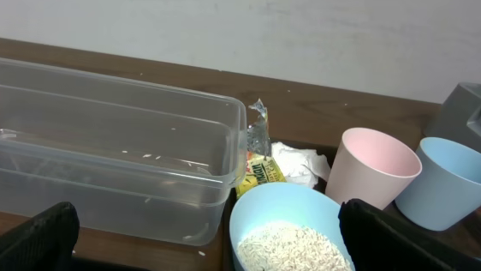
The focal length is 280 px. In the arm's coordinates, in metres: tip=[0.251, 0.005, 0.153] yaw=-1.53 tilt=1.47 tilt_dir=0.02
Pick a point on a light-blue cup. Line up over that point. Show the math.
Light-blue cup: at (441, 197)
Going straight down, the gripper lands: below the picture
Gap right in the picture ≈ 0.254 m
Gap up in the picture ≈ 0.131 m
Picture right, in the arm's axes = (cos(yaw), sin(yaw)) = (cos(-1.53), sin(-1.53)) = (0.041, -0.999)
Picture up, in the arm's axes = (-sin(yaw), cos(yaw)) = (0.999, 0.041)
Move = gap right × picture right + gap up × picture up = 0.254 × (0.041, -0.999) + 0.131 × (0.999, 0.041) = (0.141, -0.248) m
Target = tip + move = (0.251, 0.005) + (0.141, -0.248) = (0.392, -0.243) m
Distance to move = √(0.141² + (-0.248)²) = 0.285 m
Lined up before the move (within 0.02 m)? 0.285 ≥ 0.02, so no
